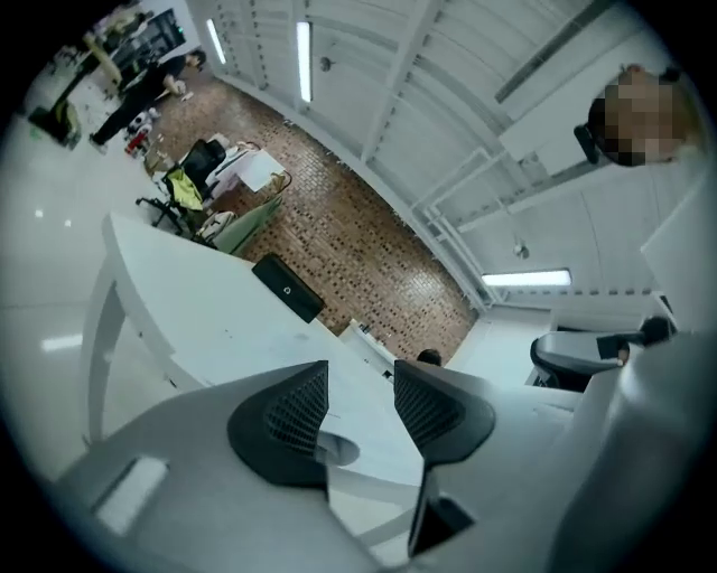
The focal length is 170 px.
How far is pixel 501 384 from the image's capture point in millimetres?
1591

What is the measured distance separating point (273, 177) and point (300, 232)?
775mm

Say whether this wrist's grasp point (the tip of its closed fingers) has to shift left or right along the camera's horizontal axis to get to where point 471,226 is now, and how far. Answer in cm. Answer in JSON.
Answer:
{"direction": "right", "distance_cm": 143.1}

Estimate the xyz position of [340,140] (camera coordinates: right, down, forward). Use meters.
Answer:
(-0.327, -2.338, 2.287)

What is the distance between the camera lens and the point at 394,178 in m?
2.452

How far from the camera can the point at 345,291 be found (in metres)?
2.271

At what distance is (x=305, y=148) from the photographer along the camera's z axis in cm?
218.8

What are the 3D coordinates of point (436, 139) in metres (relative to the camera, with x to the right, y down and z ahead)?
(0.867, -1.627, 1.477)

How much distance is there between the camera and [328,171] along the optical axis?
2.262m

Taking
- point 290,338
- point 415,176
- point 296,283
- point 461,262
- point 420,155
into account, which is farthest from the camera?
point 461,262

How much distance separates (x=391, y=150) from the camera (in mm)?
2041

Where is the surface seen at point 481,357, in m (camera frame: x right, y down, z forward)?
(1.863, 1.164, 2.142)

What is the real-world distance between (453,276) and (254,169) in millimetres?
3303

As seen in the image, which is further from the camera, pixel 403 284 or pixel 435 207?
pixel 403 284

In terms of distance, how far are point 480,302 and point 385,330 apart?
1.795 meters

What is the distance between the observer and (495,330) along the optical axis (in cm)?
225.7

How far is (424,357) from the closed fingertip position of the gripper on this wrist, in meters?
1.470

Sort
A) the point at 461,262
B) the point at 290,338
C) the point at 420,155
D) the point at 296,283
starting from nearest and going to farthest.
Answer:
the point at 290,338 < the point at 296,283 < the point at 420,155 < the point at 461,262

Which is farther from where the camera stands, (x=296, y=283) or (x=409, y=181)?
(x=409, y=181)

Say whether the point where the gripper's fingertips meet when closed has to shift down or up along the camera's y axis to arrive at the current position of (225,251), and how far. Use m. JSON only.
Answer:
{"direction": "up", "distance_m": 0.397}

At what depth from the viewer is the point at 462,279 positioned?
2.561m

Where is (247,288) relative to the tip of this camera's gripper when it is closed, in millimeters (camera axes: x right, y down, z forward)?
(-252, -40, 216)

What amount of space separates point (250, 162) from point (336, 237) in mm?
1519

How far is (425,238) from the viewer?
2501 mm

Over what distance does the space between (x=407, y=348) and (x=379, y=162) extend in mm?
2997

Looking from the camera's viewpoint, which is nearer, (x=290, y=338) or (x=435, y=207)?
(x=290, y=338)

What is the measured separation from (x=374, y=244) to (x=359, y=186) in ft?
3.086
